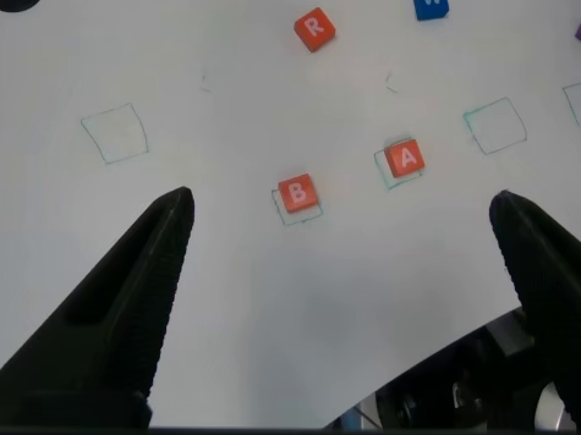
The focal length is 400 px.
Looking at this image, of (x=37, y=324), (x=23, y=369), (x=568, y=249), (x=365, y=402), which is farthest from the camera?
(x=365, y=402)

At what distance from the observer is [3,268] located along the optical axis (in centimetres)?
36.4

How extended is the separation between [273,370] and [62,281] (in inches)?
8.25

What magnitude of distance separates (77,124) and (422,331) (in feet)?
1.269

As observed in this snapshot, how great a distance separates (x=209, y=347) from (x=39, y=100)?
10.98 inches

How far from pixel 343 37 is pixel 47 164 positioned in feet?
1.018

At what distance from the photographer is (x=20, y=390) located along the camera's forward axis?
2.71 inches

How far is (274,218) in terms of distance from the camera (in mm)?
384

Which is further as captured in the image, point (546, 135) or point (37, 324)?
point (546, 135)

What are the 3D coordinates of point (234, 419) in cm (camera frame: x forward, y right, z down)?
(37.0, -5.2, 18.9)

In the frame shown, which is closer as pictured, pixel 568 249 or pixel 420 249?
pixel 568 249

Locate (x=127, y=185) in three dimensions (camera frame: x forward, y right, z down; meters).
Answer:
(0.376, -0.152, -0.030)

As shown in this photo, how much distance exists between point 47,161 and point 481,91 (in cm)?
43.6

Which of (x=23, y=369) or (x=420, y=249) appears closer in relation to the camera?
(x=23, y=369)

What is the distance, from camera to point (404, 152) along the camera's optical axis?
0.381 m

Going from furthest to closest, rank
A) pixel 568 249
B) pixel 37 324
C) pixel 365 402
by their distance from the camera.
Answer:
1. pixel 365 402
2. pixel 37 324
3. pixel 568 249

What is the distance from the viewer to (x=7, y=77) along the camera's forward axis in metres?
0.373

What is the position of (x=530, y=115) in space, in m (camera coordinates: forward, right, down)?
(0.411, 0.259, -0.110)

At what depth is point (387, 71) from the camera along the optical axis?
0.401 metres

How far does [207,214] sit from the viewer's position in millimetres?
380

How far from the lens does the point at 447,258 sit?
394 millimetres

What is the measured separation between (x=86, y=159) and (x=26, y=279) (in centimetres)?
12.0

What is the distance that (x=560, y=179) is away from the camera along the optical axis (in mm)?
410
